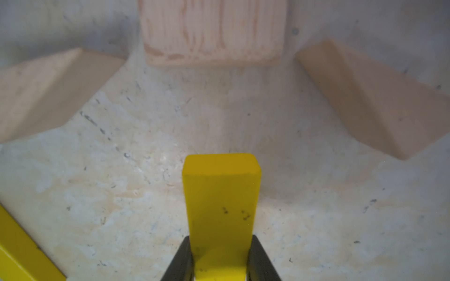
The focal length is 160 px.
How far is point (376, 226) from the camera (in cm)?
11.4
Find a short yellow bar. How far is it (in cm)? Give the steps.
Location: (220, 195)
Endpoints: (187, 217), (254, 217)
Span in the image = 254 - 187 = 67 px
Physical span ≈ 2.8 cm
Distance from the camera = focal length * physical span / span in the image = 160 * 2.8 / 67 = 6.7 cm
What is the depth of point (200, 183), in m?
0.06
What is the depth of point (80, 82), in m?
0.07
